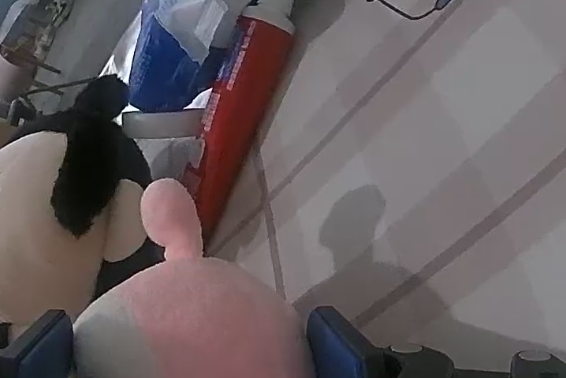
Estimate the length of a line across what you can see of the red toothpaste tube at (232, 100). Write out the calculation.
Actual span ≈ 2.6 cm
Endpoints: (212, 92), (265, 113)
Apparent span = sqrt((265 - 212)^2 + (113 - 92)^2) = 57 px
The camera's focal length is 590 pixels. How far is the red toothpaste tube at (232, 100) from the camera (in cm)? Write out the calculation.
Distance from the camera = focal length * actual span / apparent span = 590 * 2.6 / 57 = 26.9 cm
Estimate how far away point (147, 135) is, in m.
0.29
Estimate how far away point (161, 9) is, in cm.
27.8
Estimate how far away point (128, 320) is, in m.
0.12
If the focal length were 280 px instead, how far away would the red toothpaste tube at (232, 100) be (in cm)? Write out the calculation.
Distance from the camera = focal length * actual span / apparent span = 280 * 2.6 / 57 = 12.8 cm
